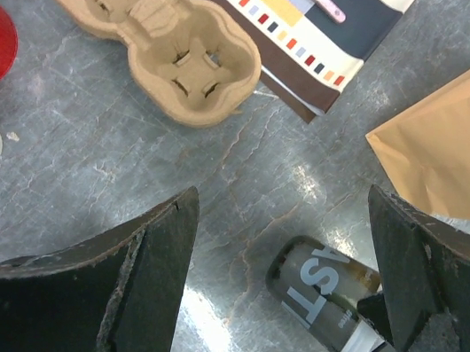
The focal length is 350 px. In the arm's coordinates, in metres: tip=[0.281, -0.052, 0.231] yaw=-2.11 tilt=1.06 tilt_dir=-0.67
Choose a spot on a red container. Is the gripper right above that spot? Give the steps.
Red container: at (4, 45)
Where the gripper would land: (237, 202)
Offset right in the picture ~ -0.214 m
Offset up in the picture ~ 0.139 m
Picture right, in the arm's axes = (cos(yaw), sin(yaw)) = (cos(-2.11), sin(-2.11)) = (-0.513, -0.858)
Picture up, in the arm's axes = (-sin(yaw), cos(yaw)) = (0.858, -0.513)
Move = offset right * picture right + offset up * picture up = -0.214 * (-0.513, -0.858) + 0.139 * (0.858, -0.513) = (0.229, 0.112) m
Goal = tip + move = (0.281, -0.052) + (0.229, 0.112) = (0.510, 0.060) m
Length of the move = sqrt(0.229**2 + 0.112**2) = 0.255 m
Lined up (within 0.02 m)? 0.255 >= 0.02, so no
